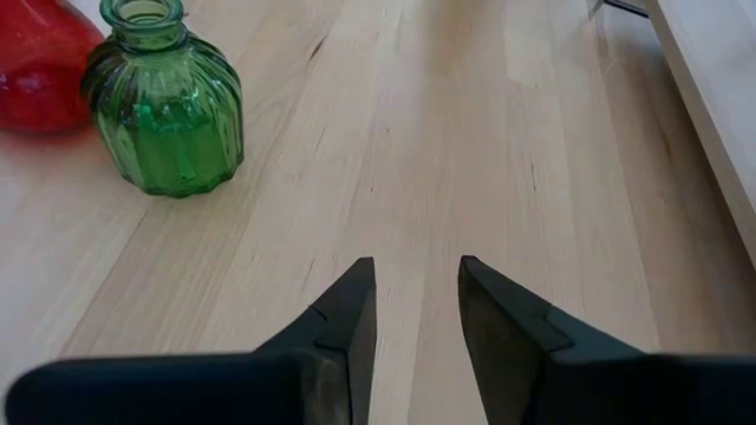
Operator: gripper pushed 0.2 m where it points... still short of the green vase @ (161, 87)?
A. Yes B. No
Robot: B
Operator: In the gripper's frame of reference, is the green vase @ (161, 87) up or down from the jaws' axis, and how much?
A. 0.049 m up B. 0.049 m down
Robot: A
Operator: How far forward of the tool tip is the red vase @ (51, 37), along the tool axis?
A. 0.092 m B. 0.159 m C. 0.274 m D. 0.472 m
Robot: A
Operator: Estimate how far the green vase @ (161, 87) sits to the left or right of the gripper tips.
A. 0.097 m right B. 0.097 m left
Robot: B
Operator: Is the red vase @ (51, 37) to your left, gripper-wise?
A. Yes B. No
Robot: A
